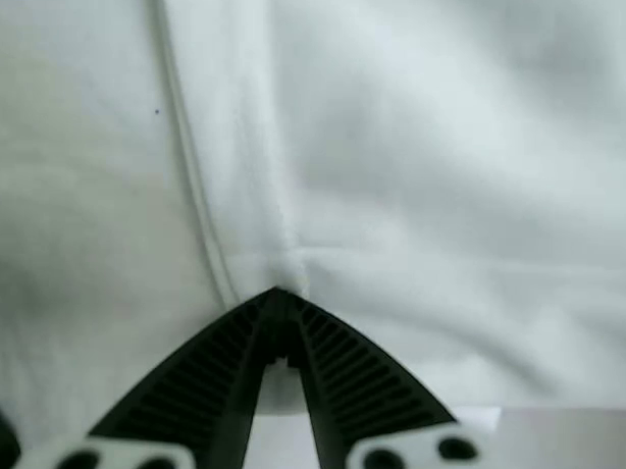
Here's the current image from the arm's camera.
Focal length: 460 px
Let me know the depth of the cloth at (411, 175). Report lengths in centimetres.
Approximately 13.0 cm.

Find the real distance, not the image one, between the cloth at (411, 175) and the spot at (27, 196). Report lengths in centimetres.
Just about 10.0 cm.

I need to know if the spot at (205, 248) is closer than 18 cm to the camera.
Yes

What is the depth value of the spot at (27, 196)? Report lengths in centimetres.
Roughly 11.4 cm from the viewpoint.

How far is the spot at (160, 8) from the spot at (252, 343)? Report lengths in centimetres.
I get 7.9 cm.

